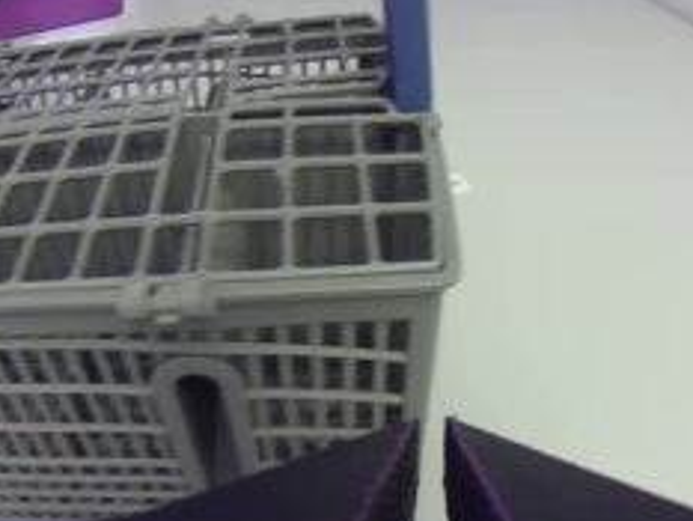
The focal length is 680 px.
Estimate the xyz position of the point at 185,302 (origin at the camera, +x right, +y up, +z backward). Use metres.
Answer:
(-0.030, -0.008, -0.122)

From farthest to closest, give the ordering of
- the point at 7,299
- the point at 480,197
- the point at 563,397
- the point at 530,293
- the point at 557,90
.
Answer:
the point at 557,90
the point at 480,197
the point at 530,293
the point at 563,397
the point at 7,299

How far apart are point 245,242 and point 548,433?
0.155 m

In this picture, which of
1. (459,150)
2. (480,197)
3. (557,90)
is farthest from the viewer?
(557,90)

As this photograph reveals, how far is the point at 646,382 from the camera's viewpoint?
0.847ft

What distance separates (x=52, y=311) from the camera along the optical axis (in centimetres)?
12.4

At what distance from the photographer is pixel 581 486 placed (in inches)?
2.59

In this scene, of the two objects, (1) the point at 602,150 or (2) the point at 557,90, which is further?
(2) the point at 557,90

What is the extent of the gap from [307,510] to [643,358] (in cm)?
24.5

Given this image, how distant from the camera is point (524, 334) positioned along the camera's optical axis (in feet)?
0.924

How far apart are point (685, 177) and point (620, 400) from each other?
0.646 feet

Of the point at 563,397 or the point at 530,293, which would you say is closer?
the point at 563,397

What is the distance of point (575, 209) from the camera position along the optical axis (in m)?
0.352

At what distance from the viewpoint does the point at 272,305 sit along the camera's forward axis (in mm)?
124

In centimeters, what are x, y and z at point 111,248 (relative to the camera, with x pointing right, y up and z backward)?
(-5.1, 0.3, -14.1)

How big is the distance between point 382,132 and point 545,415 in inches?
5.56

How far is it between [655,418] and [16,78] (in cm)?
27.2

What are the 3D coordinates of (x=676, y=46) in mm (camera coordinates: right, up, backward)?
(306, 205, -561)

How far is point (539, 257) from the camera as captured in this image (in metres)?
0.323

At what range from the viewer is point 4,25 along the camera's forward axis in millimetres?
611

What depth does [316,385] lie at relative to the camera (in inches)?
5.25

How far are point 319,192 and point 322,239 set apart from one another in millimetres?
15
